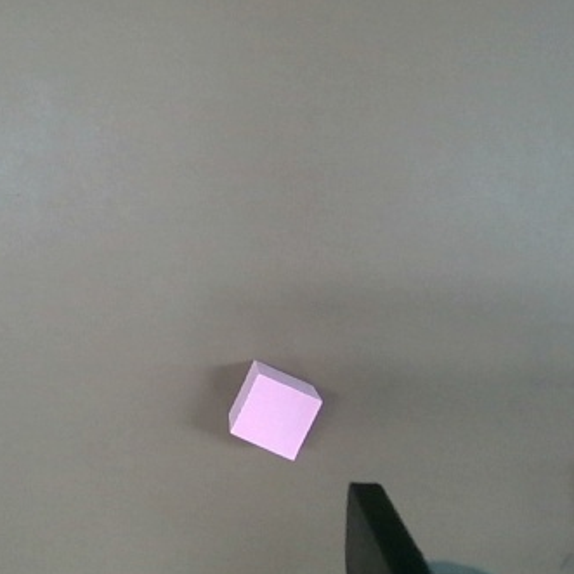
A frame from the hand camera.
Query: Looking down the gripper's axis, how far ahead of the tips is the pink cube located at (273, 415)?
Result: 42.5 cm
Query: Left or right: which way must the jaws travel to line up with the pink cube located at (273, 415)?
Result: right
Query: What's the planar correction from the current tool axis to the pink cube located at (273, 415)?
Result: 8.2 cm right and 10.7 cm down
